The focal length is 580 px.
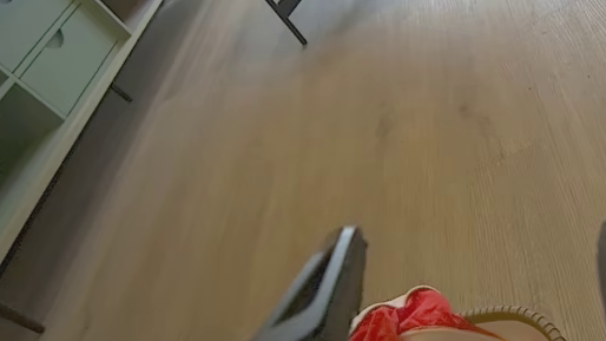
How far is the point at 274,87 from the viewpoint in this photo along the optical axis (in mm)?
1482

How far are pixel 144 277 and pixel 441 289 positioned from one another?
0.720m

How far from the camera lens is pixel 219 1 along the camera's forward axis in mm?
2326

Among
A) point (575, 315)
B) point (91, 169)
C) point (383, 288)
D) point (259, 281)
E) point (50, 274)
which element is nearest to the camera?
point (575, 315)

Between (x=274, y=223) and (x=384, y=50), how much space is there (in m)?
0.432

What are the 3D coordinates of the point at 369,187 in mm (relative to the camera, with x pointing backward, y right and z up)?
(-969, 106, -28)

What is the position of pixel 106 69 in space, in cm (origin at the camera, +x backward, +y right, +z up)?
(-181.7, -52.2, 28.2)

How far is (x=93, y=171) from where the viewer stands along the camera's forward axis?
6.240 feet

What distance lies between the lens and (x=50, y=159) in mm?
1569

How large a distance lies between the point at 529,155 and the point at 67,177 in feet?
5.195

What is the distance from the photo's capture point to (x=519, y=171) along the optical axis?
76.0cm

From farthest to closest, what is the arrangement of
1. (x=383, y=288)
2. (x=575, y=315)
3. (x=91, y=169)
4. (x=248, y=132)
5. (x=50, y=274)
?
1. (x=91, y=169)
2. (x=50, y=274)
3. (x=248, y=132)
4. (x=383, y=288)
5. (x=575, y=315)

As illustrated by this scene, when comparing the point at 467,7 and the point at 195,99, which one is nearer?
the point at 467,7

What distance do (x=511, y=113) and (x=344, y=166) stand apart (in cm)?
32.5

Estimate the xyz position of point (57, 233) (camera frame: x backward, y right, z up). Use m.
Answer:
(-1.754, -0.612, -0.160)

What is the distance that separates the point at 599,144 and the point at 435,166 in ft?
0.866

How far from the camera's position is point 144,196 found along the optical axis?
5.076 feet

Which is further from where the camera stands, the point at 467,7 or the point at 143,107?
the point at 143,107

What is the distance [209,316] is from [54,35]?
1.027 metres

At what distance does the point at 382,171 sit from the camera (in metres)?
0.973

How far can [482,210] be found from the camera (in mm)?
761

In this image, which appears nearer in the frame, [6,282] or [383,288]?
[383,288]

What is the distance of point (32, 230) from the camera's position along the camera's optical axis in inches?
74.70
